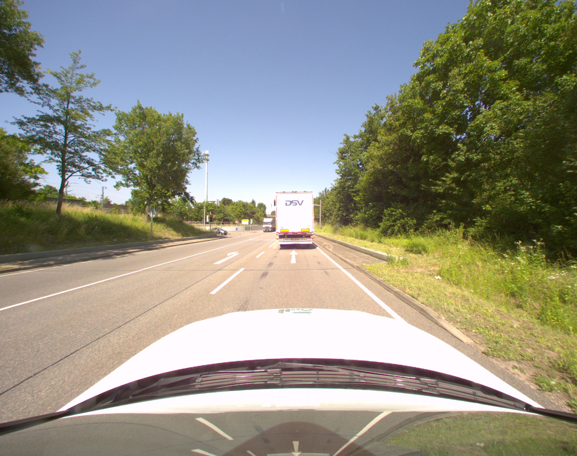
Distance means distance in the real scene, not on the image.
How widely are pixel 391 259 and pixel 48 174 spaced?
36.5 m

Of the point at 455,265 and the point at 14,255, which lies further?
the point at 14,255

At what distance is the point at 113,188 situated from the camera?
23646 millimetres

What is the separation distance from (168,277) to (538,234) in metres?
10.9

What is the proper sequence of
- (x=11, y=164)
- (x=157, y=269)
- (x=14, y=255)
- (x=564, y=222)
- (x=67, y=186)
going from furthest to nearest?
(x=11, y=164), (x=67, y=186), (x=14, y=255), (x=157, y=269), (x=564, y=222)

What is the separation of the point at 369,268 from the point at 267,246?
12.0 meters

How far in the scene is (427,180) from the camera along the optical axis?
11.6m

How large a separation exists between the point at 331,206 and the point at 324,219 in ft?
19.6

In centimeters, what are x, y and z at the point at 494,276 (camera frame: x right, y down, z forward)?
(541, 132, 578)

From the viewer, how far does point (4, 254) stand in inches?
378

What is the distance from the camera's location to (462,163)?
29.6 feet

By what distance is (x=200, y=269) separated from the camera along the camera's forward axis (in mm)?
8238

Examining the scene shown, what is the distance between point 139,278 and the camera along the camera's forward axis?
672 centimetres

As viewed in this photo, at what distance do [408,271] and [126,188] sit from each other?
2704 cm

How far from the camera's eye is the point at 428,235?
11.7 m

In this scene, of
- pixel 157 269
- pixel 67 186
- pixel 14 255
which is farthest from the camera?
pixel 67 186

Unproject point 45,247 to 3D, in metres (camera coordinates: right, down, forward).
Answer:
(-12.95, 1.08, 11.30)

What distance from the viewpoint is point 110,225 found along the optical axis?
17.0 m

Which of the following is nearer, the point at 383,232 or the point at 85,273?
the point at 85,273

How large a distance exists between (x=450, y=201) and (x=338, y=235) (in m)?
14.7

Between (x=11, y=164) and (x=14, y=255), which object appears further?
(x=11, y=164)

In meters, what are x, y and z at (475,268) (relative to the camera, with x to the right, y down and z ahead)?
(5.23, 1.19, 6.17)

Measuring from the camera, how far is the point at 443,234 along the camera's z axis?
963 centimetres
